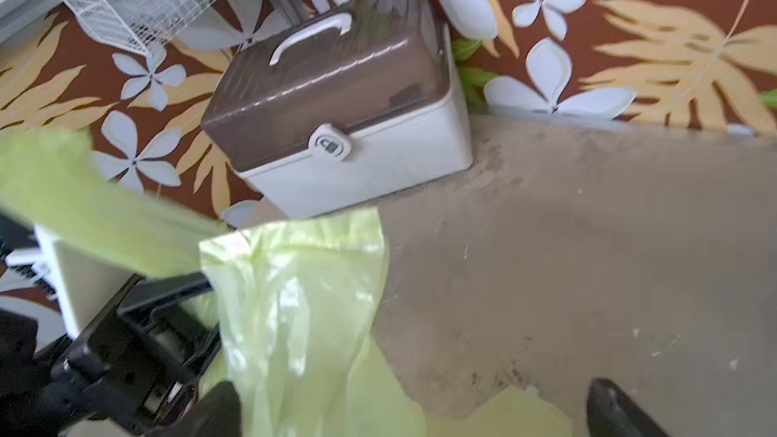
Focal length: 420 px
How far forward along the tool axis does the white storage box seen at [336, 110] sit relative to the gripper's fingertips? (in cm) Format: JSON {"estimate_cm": 42.3}
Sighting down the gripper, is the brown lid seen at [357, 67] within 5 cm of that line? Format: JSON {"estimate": false}
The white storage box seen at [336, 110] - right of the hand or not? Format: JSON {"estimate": false}
